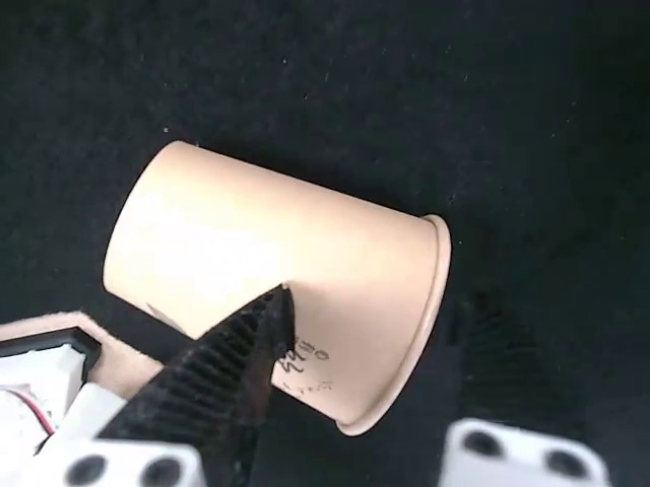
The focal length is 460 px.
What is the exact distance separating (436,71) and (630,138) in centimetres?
7.5

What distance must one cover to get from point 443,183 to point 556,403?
10.1 centimetres

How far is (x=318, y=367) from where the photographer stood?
0.451 ft

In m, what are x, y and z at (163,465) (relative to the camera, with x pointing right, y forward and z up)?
(-0.025, 0.074, -0.036)

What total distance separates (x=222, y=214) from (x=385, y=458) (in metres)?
0.165

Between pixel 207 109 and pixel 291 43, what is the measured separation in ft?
0.119

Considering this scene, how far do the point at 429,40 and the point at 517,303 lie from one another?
0.372 ft

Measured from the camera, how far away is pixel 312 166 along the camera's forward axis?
0.168m

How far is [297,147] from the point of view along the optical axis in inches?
6.49

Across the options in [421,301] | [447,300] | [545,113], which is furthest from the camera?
[447,300]

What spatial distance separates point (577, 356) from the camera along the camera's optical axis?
0.207 meters

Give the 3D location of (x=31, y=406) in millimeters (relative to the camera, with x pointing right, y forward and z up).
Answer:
(-119, 191, -70)

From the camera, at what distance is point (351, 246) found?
0.135 metres

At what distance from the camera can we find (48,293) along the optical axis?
190mm

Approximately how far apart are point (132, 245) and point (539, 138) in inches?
5.57

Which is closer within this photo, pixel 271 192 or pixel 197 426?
pixel 197 426

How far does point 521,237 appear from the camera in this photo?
0.596 ft

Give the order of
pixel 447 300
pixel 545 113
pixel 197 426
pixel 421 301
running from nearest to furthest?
pixel 197 426
pixel 421 301
pixel 545 113
pixel 447 300

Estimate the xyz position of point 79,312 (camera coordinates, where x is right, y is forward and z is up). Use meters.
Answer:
(-0.101, 0.194, -0.032)

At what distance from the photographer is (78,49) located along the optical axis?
0.489 ft

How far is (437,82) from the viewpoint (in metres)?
0.156

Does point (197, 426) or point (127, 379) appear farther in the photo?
point (127, 379)

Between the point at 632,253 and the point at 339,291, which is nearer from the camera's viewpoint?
the point at 339,291
